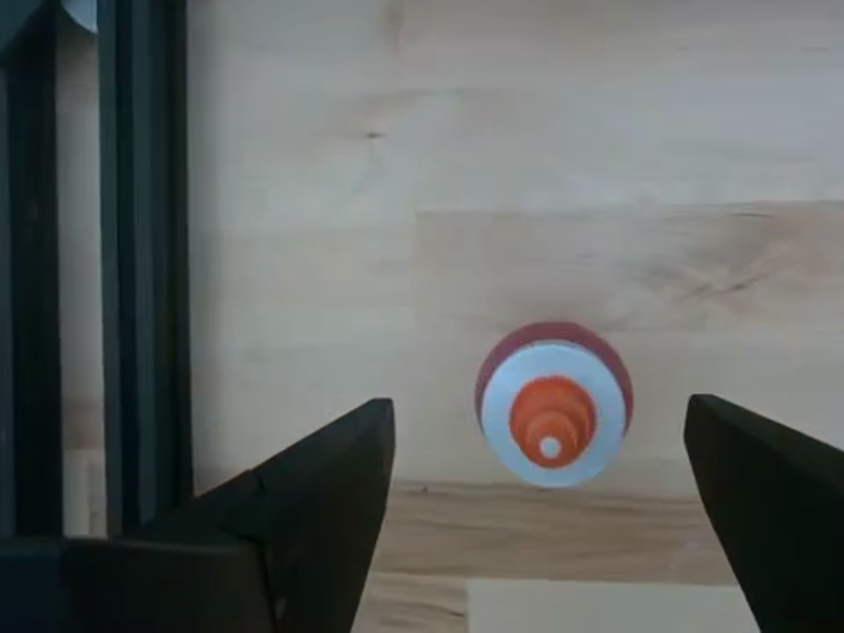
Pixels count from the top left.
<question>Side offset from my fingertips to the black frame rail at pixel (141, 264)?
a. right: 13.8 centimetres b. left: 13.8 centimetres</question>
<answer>b. left: 13.8 centimetres</answer>
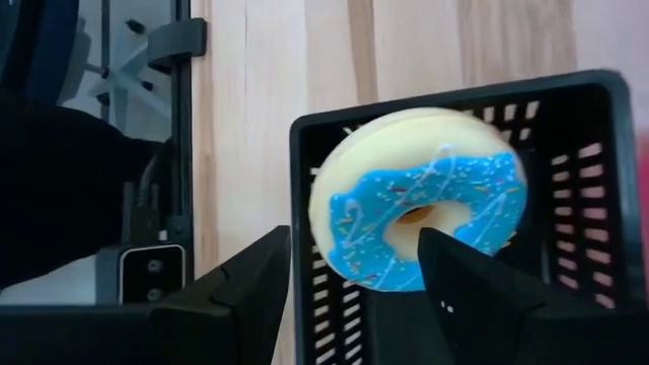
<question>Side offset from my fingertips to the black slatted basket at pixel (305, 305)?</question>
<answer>left: 1.9 centimetres</answer>
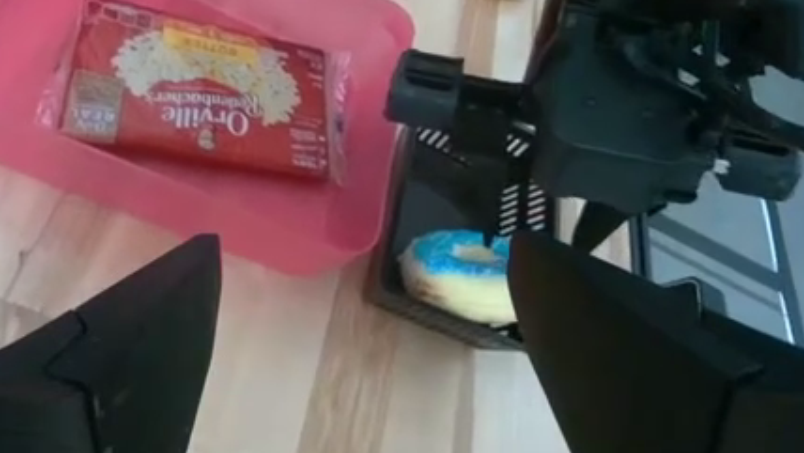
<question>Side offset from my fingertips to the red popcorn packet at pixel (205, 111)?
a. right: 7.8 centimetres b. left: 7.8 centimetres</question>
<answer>b. left: 7.8 centimetres</answer>
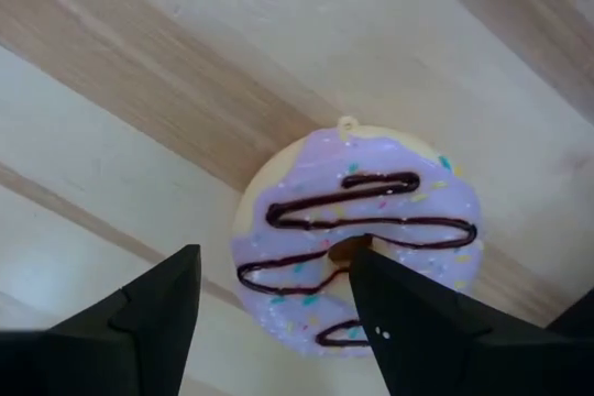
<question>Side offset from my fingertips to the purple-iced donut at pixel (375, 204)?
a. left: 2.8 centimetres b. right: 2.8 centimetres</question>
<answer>b. right: 2.8 centimetres</answer>
